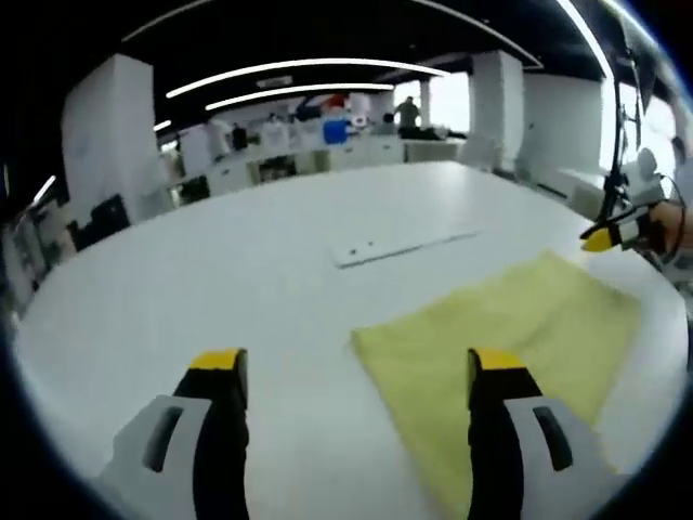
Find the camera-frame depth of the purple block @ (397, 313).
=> I can't answer that: there isn't a purple block in the photo.
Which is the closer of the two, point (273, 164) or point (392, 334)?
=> Point (392, 334)
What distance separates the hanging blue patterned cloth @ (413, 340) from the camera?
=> No hanging blue patterned cloth in view, so I can't say.
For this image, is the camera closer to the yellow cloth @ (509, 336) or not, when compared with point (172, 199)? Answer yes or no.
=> Yes
